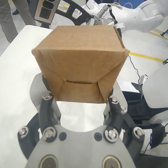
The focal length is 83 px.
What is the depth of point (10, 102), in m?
0.294
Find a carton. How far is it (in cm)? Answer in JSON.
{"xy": [79, 54], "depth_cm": 6.9}
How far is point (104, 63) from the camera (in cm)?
7.4
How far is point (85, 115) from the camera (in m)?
0.336
